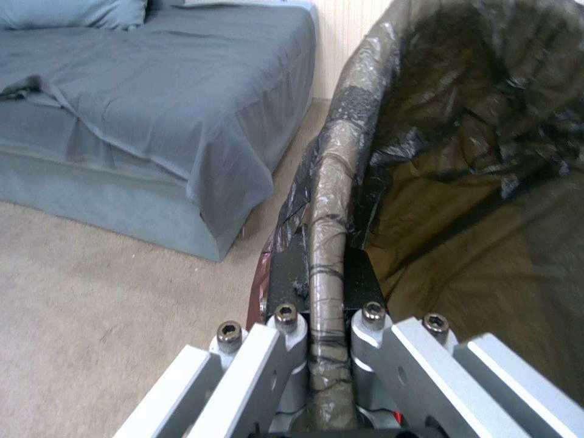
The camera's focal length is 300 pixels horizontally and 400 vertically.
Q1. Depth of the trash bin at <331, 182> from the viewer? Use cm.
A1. About 11.9 centimetres

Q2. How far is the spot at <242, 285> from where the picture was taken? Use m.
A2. About 0.668 metres

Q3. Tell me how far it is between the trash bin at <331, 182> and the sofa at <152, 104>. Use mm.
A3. About 540 millimetres

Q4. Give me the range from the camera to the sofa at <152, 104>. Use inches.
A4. About 21.9 inches

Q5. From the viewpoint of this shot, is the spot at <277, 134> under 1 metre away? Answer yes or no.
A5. Yes

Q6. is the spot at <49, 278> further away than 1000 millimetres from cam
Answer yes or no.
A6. No

